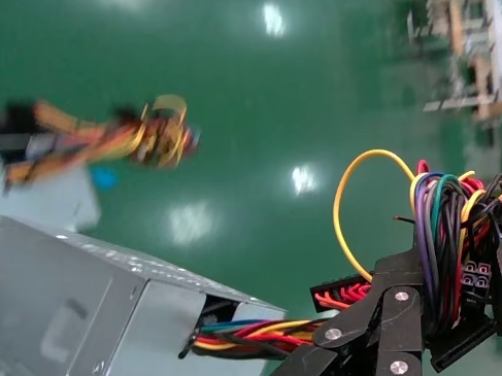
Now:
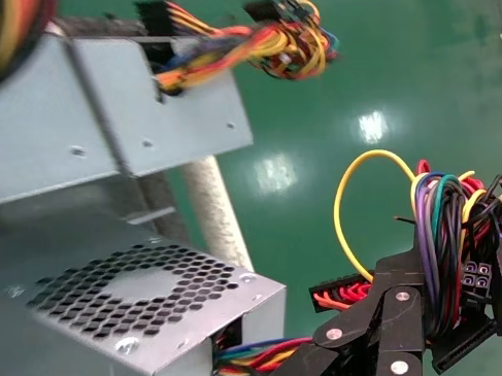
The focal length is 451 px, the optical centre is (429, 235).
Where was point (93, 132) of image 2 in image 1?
out of view
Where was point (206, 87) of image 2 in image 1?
[58, 176]
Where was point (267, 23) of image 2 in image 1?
[125, 124]
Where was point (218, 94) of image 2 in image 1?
[69, 181]
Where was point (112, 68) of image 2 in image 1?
out of view
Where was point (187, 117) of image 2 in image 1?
[34, 201]
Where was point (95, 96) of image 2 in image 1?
out of view
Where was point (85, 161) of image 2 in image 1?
out of view
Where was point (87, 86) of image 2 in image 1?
out of view
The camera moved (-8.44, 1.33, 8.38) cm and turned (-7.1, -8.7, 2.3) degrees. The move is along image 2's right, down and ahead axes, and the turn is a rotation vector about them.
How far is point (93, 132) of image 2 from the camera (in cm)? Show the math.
Same point in image 1: out of view, so can't triangulate
Depth by eye ~ 20.9 cm
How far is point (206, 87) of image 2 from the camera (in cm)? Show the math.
Same point in image 1: (58, 176)
Lens distortion: too large to triangulate
Depth by eye ~ 25.8 cm
